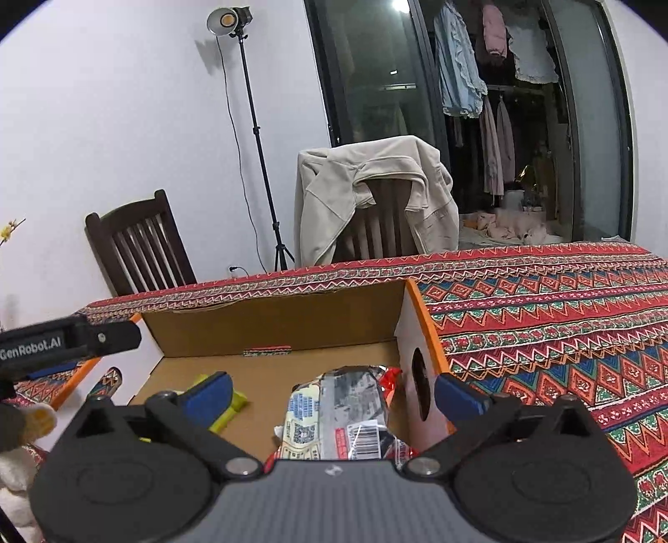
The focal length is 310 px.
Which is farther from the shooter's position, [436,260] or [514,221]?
[514,221]

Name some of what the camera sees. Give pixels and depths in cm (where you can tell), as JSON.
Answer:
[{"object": "light stand", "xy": [259, 138], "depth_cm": 148.1}, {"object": "green packet", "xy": [233, 403]}]

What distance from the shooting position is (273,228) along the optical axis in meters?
1.74

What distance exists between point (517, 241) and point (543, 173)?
1228 millimetres

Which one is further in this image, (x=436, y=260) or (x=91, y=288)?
(x=91, y=288)

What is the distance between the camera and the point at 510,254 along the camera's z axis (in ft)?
1.55

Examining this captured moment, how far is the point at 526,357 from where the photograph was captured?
25.8cm

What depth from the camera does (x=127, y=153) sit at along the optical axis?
31.62 inches

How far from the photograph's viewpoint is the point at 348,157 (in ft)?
3.15

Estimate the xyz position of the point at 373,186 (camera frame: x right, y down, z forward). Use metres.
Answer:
(0.131, -0.389, 1.000)

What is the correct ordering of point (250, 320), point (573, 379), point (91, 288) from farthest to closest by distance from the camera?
point (91, 288) → point (250, 320) → point (573, 379)

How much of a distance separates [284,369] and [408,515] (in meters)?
0.28

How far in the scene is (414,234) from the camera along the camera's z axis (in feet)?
3.35

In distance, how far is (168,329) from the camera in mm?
341

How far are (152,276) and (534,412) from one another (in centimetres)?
107.8

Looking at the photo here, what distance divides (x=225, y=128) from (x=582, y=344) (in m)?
1.74

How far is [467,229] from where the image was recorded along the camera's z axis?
2.94 metres

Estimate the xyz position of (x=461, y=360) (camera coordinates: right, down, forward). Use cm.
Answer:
(12.1, 5.6, 27.7)
